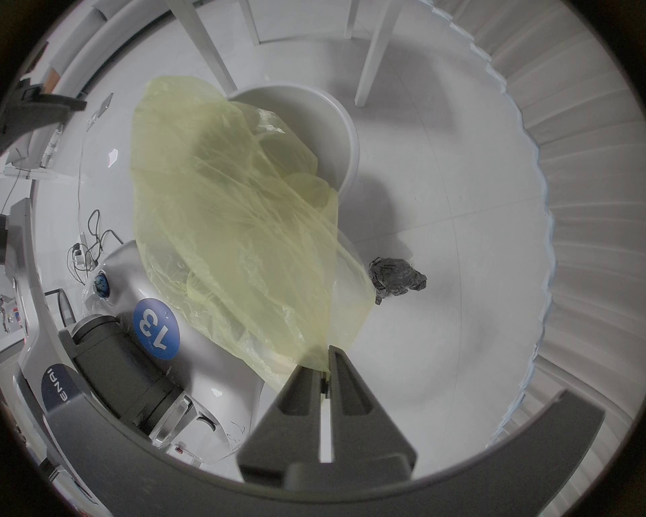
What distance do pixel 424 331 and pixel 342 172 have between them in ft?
1.71

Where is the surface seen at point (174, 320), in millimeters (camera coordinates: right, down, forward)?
(-212, 88, 196)

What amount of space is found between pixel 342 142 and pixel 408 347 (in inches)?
22.31

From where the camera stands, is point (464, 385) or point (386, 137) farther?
point (464, 385)

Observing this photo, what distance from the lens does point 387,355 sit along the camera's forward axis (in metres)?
0.48

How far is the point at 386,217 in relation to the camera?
43.1cm

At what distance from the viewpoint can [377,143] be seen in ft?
1.33

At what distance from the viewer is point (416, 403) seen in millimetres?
517

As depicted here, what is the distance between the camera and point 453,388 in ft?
1.70

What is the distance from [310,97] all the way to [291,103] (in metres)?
0.03

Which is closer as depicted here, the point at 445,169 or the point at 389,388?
the point at 445,169

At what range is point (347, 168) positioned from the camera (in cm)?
18.7

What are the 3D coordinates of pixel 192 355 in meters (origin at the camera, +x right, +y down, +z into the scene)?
(-0.190, 0.140, 0.199)

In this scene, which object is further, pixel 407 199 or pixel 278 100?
pixel 407 199

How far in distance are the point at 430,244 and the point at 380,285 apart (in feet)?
0.78

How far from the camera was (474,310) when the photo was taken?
47.4cm

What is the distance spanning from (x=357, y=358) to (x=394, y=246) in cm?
34.1

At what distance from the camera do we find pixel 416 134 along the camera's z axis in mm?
404

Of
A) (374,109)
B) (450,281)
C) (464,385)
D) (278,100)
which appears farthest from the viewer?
(464,385)

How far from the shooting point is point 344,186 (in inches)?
7.31

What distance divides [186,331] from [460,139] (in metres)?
0.84

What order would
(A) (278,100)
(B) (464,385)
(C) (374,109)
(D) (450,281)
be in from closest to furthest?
(A) (278,100), (C) (374,109), (D) (450,281), (B) (464,385)

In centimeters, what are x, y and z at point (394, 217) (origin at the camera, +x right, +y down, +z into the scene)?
(18.7, -10.9, 43.1)
